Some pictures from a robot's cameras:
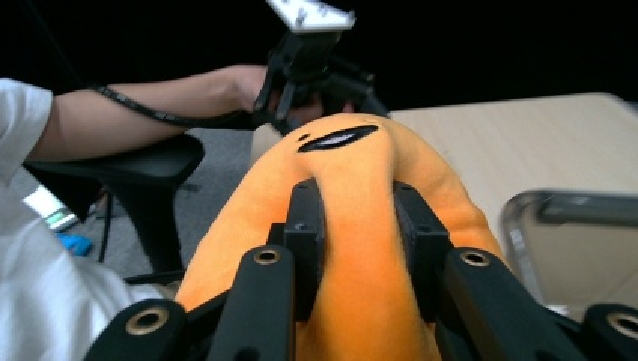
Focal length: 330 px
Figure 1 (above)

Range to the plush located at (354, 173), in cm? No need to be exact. Close to 10 centimeters.
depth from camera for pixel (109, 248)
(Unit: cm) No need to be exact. 124 centimeters from the camera.
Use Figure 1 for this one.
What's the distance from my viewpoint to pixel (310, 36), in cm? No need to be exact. Roughly 31 centimeters.
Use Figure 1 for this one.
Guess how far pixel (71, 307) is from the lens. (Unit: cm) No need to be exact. I'd estimate 32 centimeters.
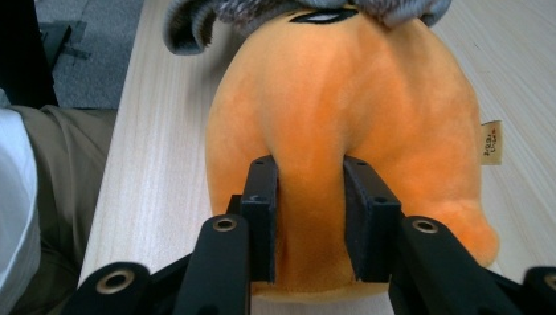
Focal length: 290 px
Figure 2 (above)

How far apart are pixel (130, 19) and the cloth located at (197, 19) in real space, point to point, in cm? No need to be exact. Approximately 141 centimeters.
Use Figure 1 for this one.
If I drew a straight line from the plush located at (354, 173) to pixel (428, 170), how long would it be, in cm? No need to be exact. About 4 centimeters, straight-line.
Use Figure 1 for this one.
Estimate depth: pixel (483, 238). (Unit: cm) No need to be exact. Depth: 11 centimeters.
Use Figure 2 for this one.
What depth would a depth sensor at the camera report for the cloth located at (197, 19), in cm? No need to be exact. Approximately 15 centimeters.
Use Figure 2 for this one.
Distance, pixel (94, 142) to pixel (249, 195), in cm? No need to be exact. Somewhere around 26 centimeters.
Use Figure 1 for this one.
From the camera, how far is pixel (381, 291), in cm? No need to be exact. Maybe 8 centimeters.
